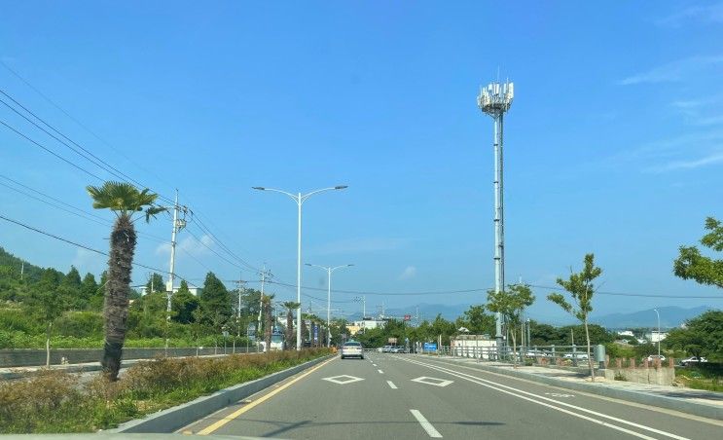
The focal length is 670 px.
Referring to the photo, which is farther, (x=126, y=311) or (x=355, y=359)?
(x=355, y=359)

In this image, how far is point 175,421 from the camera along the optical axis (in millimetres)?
10719

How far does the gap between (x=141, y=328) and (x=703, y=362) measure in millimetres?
63517

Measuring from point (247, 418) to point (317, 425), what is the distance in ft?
5.02

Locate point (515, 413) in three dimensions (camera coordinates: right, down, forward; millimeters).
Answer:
(3403, 4275, 14727)

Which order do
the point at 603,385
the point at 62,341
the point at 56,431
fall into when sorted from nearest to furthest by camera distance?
1. the point at 56,431
2. the point at 603,385
3. the point at 62,341

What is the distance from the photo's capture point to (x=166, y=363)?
14.4 m

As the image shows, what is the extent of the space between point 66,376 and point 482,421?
7684 millimetres

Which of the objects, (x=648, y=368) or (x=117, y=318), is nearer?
(x=117, y=318)

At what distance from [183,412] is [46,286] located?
29948 mm

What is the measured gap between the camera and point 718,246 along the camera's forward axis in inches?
642

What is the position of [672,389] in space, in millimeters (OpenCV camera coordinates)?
(9492, 5176, 20281)

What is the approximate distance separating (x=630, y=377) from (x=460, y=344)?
151 feet

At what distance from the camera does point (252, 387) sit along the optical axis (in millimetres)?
18578

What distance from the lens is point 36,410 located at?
28.9 feet

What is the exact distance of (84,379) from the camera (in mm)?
12961

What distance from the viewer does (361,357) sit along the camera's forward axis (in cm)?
5900

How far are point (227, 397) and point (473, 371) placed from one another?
2342 centimetres

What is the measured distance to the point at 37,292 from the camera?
120 feet

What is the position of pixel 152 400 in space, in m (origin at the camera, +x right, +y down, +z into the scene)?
(-3.78, 3.26, 12.03)

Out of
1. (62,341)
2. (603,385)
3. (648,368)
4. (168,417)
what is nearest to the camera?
(168,417)

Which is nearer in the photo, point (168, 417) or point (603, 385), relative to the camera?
point (168, 417)

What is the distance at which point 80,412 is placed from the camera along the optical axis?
9.32 metres
